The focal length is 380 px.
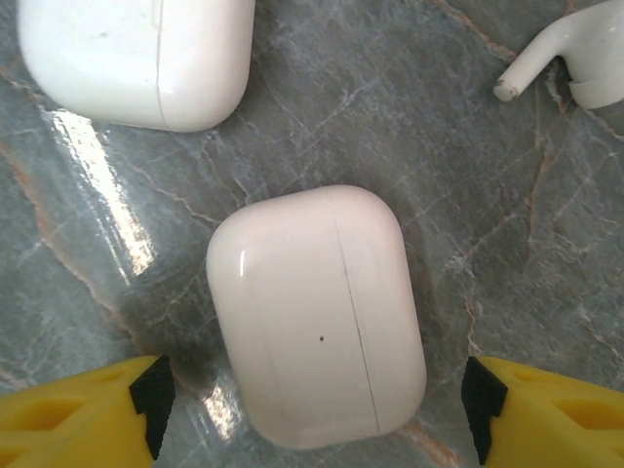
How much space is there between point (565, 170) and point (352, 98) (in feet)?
0.193

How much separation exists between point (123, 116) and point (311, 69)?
0.044 metres

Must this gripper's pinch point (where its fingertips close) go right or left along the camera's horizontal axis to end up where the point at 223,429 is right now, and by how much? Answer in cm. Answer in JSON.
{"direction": "left", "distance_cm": 2.6}

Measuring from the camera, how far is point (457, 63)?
3.67 inches

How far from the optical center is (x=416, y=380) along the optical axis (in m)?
0.088

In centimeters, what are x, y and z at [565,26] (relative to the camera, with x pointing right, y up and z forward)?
(5.8, 4.7, 8.7)

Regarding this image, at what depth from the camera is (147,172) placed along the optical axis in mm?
93

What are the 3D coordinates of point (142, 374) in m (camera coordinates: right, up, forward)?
(-0.036, -0.030, 0.079)

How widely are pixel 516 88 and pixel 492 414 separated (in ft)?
0.241

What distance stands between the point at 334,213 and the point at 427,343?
0.157 feet

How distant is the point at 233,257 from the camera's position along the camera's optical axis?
0.081 meters

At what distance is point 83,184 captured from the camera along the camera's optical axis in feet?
0.303

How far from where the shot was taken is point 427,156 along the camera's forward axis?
3.78 inches

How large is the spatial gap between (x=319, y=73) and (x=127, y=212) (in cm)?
5.8

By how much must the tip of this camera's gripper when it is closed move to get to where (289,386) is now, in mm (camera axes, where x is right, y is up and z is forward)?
(-6, 1, -9)

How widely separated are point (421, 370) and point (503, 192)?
1.97 inches

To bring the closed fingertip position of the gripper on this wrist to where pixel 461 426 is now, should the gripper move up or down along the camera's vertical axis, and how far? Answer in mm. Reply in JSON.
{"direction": "down", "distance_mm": 21}

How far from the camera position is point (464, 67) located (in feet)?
0.306

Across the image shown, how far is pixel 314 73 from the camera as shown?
0.092m

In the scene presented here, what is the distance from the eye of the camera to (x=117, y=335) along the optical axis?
0.322 ft

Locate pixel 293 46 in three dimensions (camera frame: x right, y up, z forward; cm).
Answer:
(-0.5, 4.4, 9.0)

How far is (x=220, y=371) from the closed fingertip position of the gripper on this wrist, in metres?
0.027
